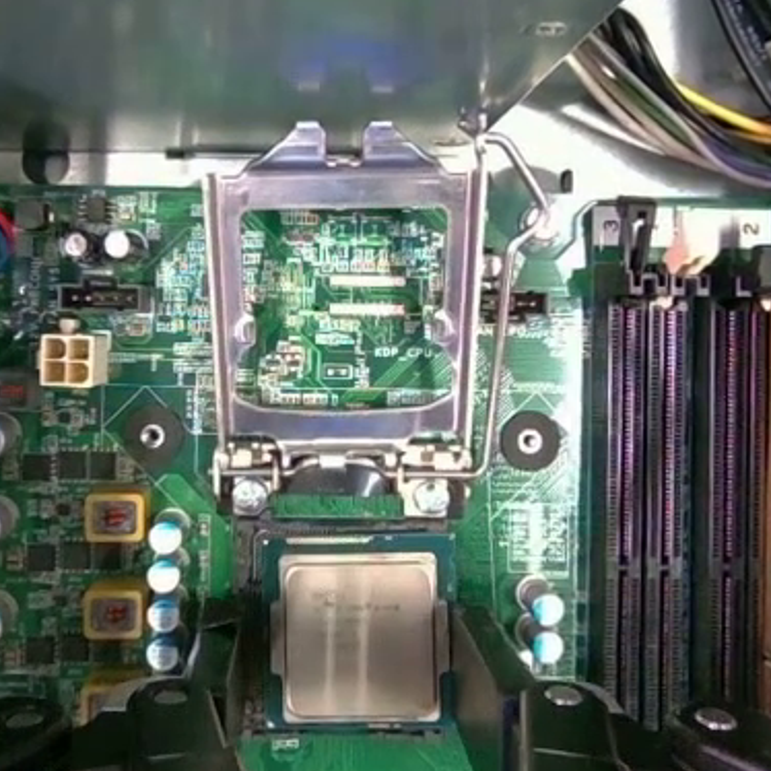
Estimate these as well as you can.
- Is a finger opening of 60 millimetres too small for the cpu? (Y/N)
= N.
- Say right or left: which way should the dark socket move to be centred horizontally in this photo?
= right
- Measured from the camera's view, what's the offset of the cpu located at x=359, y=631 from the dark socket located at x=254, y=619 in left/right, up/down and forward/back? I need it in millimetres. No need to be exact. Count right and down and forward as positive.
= [+20, +2, +0]
